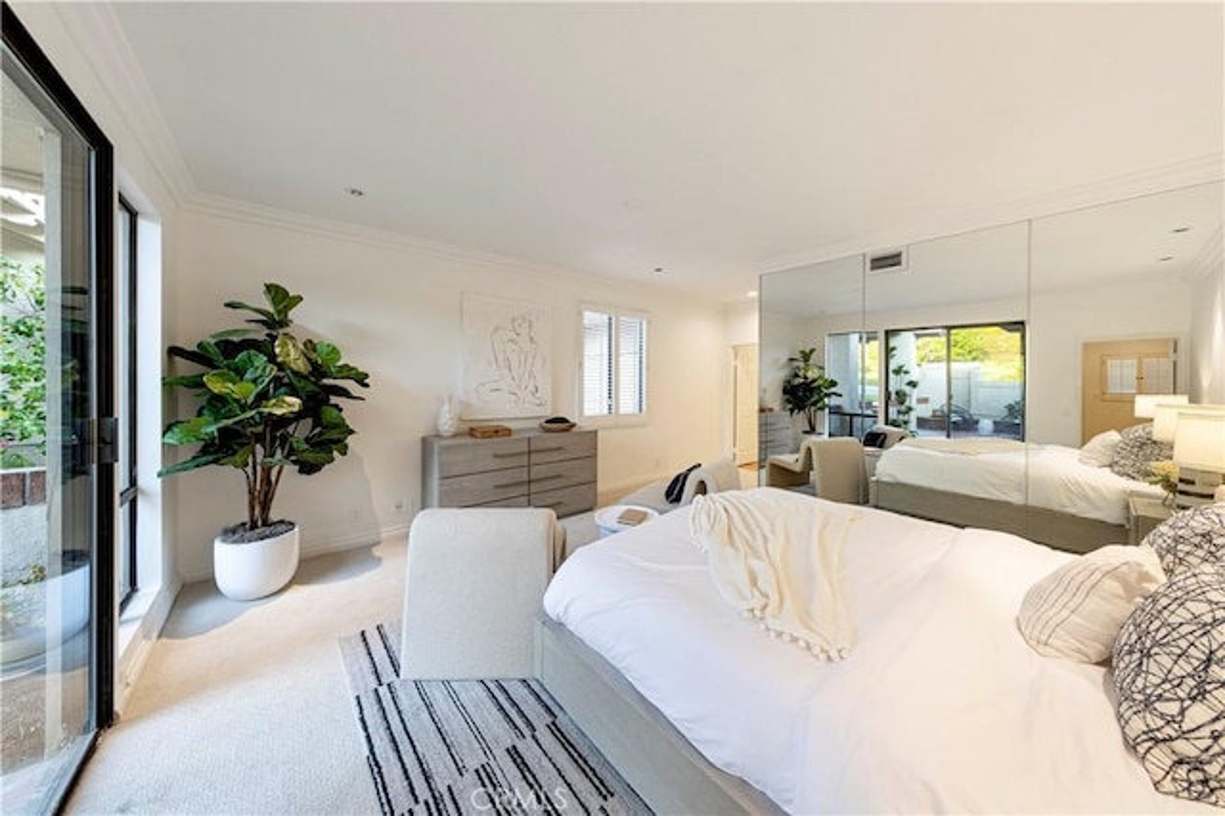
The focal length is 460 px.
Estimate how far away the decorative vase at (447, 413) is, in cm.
399.8
